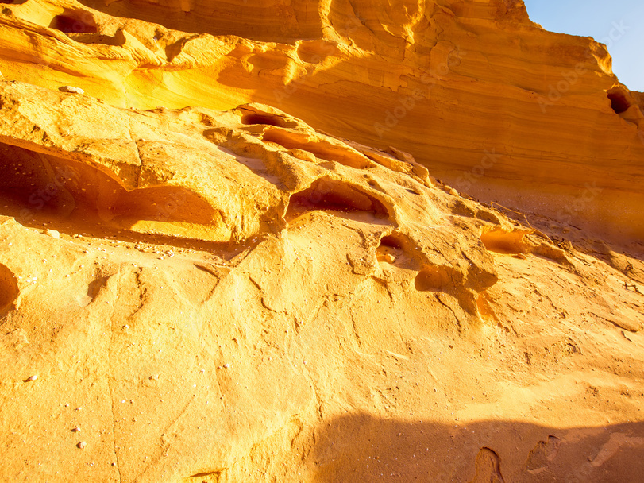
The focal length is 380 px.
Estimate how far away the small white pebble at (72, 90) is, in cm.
356.2
